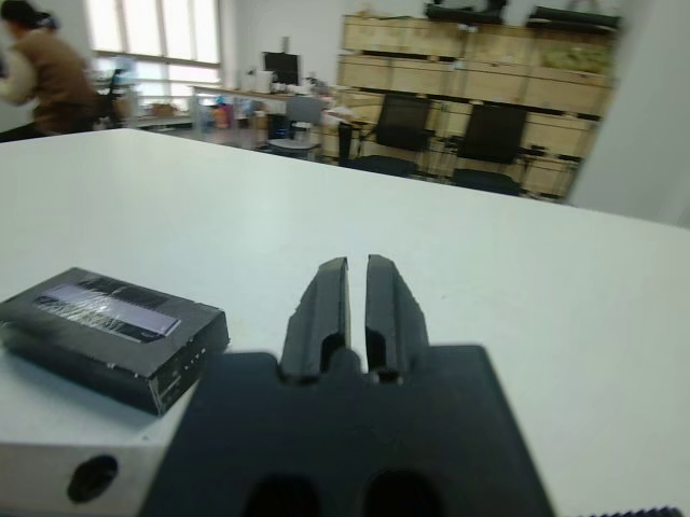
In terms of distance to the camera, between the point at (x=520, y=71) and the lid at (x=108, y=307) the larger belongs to the point at (x=520, y=71).
